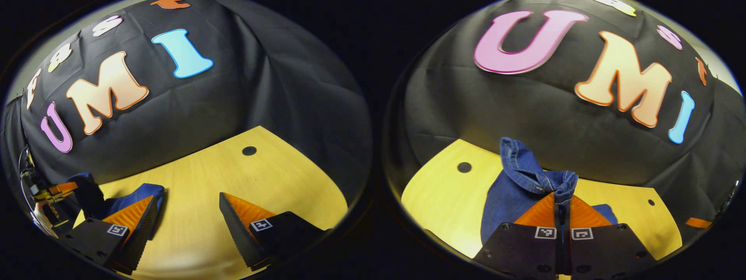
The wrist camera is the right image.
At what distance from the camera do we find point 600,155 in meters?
0.43

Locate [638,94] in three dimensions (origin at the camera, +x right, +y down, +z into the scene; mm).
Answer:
(243, -161, 303)

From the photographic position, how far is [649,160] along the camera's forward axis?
441mm

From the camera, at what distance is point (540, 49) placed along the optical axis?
26.0 centimetres

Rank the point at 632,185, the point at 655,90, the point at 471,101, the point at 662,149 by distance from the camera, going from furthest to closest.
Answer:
the point at 632,185
the point at 662,149
the point at 471,101
the point at 655,90

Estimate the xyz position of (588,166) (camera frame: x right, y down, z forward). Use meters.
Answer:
(0.112, 0.119, 0.463)

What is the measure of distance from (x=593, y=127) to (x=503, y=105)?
301mm

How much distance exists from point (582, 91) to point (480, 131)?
0.40 metres

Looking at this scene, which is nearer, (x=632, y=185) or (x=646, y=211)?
(x=646, y=211)

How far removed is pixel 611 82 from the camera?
0.29m

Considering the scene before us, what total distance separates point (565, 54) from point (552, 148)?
344mm

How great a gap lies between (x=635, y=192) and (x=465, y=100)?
2.890 ft

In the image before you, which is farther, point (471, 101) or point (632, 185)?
point (632, 185)

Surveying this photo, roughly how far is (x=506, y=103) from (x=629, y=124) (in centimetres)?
40.4

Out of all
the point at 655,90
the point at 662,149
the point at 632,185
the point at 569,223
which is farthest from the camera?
the point at 632,185

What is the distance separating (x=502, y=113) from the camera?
0.37 metres

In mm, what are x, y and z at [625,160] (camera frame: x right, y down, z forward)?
(261, 93, 438)

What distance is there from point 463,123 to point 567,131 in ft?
1.36

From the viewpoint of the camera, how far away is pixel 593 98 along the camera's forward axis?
32.6 centimetres

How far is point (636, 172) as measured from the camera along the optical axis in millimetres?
478

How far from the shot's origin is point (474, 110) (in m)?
0.36

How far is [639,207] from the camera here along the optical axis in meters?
0.39

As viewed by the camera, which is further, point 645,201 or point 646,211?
point 645,201
